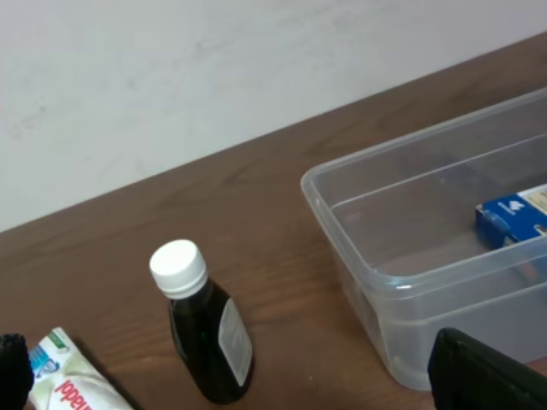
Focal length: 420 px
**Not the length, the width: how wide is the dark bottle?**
4.4 cm.

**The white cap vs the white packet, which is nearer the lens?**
The white cap.

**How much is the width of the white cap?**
2.9 cm.

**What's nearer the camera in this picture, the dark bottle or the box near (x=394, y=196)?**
The dark bottle.

